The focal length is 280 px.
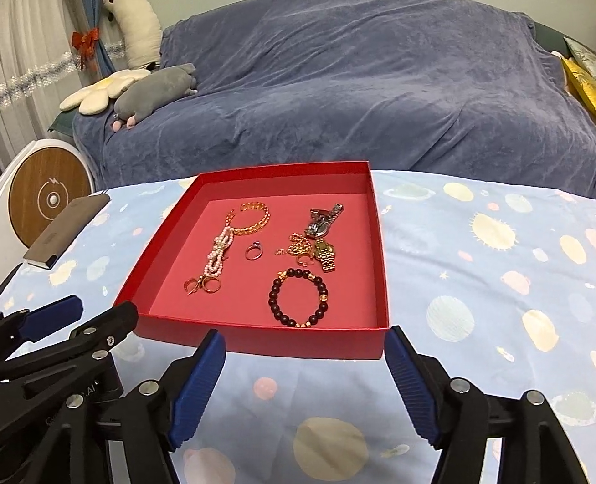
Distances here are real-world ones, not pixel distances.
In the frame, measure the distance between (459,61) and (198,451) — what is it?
1.372m

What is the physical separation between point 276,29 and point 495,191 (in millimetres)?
1173

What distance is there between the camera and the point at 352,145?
2.578 ft

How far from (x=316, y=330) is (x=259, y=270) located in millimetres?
130

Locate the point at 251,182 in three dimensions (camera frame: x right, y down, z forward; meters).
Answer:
(-0.065, -0.084, 0.384)

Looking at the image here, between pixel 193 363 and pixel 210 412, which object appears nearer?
pixel 193 363

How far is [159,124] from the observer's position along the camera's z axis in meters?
0.919

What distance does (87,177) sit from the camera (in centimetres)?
99.2

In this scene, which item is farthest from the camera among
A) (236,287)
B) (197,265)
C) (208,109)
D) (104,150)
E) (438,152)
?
(104,150)

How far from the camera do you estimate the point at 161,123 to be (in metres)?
0.919

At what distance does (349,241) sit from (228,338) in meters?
0.168

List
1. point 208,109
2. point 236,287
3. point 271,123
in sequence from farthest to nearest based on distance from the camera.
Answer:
point 208,109 > point 271,123 > point 236,287

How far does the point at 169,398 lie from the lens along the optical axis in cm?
6.7

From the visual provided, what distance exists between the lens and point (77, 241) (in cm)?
40.8

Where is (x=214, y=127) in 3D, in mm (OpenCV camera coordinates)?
(-278, -385, 860)

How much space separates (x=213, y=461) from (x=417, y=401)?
0.556ft

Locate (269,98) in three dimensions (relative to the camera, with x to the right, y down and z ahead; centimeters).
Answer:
(-9.9, -49.1, 86.6)

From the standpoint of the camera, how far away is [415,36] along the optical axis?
877 millimetres

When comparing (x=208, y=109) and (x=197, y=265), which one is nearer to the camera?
(x=197, y=265)

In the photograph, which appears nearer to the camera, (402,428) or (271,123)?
(402,428)

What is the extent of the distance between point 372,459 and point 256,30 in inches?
59.55

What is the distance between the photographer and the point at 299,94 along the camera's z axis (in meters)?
0.837

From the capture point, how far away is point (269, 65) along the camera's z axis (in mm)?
1059
